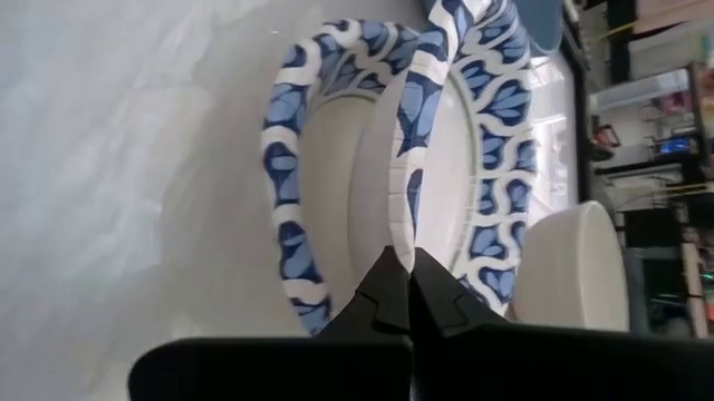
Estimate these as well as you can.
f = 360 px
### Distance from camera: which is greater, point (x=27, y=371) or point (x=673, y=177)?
point (x=673, y=177)

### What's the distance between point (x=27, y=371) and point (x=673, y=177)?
about 374.7 cm

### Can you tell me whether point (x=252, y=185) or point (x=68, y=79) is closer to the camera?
point (x=68, y=79)

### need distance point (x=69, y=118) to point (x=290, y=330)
about 14.4 cm

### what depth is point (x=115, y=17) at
about 16.5 cm

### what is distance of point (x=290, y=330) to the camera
about 19.9 cm

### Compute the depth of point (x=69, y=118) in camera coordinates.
about 14.6 cm

